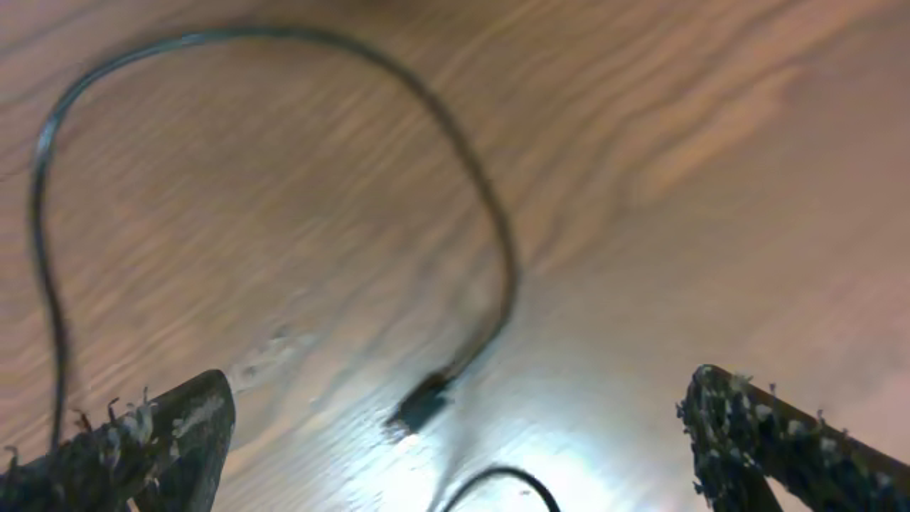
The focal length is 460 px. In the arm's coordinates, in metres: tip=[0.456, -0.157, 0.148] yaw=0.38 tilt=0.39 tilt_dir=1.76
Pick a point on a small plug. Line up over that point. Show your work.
Small plug: at (424, 400)
Where the gripper would land: (430, 306)
Gap right in the picture ≈ -0.003 m
Gap up in the picture ≈ -0.053 m
Picture right, in the arm's axes = (cos(yaw), sin(yaw)) = (cos(0.38), sin(0.38)) = (0.929, 0.371)
Picture up, in the arm's axes = (-sin(yaw), cos(yaw)) = (-0.371, 0.929)
Move = gap right × picture right + gap up × picture up = -0.003 × (0.929, 0.371) + (-0.053) × (-0.371, 0.929) = (0.017, -0.050) m
New position = tip + move = (0.456, -0.157) + (0.017, -0.050) = (0.473, -0.207) m
Distance to move = √(0.017² + (-0.050)²) = 0.053 m
Lined up to begin with (within 0.02 m)? 0.053 ≥ 0.02, so no
